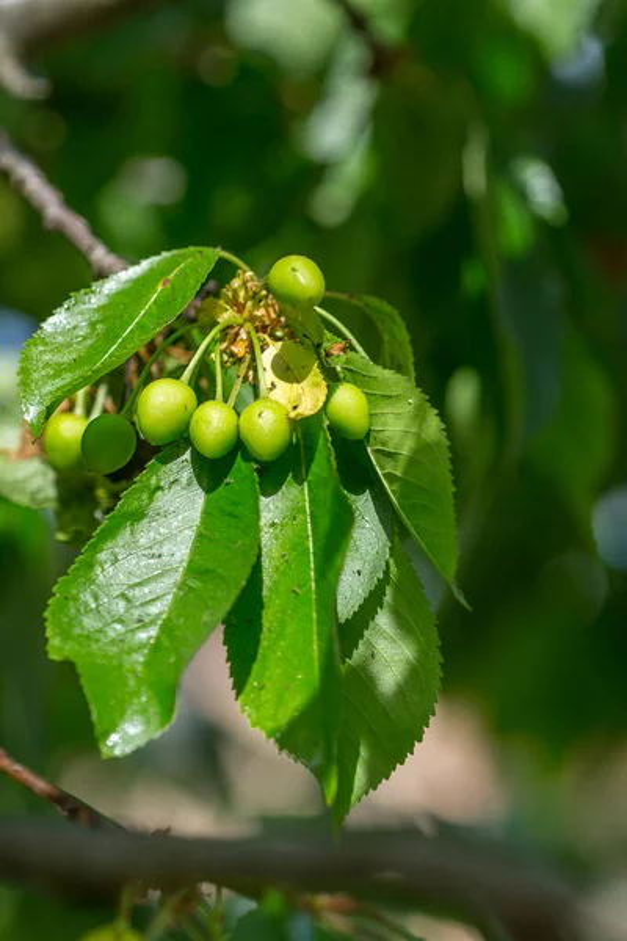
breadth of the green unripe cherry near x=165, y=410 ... 1.5 cm
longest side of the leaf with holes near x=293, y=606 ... 8.3 cm
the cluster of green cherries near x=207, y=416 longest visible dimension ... 6.8 cm
